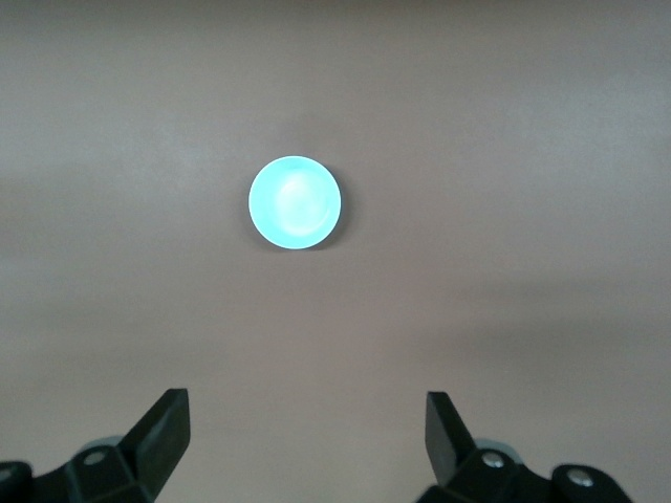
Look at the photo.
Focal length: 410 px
Measured from the camera, the blue bowl located at (294, 201) is fifty-six centimetres away.
The blue bowl located at (294, 201) measures twelve centimetres across.
